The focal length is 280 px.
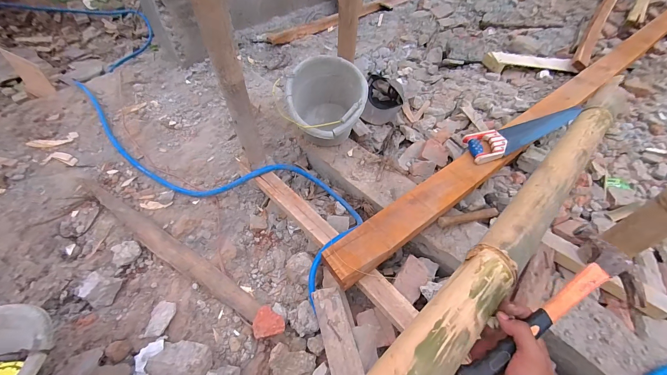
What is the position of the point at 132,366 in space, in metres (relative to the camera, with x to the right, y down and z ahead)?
(-0.413, 0.368, 0.584)

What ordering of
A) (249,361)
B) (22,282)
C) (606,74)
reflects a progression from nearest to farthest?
1. (249,361)
2. (22,282)
3. (606,74)

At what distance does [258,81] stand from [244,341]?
43.01 inches

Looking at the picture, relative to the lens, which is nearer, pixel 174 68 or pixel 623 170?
pixel 623 170

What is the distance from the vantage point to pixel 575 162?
1.816ft

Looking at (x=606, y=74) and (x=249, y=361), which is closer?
(x=249, y=361)

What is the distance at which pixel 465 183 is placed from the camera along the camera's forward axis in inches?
32.73

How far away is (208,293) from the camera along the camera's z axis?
72.5 cm

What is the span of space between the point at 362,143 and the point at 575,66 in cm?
116.5

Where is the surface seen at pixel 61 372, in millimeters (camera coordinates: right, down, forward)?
(-539, 367, 561)

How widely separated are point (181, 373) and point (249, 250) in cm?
33.8

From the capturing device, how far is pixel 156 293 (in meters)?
0.720

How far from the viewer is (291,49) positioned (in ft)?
5.065

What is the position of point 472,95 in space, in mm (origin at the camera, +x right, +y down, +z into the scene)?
(605, -400, 1239)

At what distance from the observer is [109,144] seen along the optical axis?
3.648ft

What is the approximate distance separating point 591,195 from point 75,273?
62.05 inches

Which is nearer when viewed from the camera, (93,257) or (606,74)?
(93,257)

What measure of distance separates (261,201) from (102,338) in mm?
518

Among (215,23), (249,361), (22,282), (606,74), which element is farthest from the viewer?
(606,74)

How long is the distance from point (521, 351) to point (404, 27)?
1.801 m

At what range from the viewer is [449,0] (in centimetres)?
190.8

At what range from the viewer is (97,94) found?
1268mm

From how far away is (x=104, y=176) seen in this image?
1.029 meters
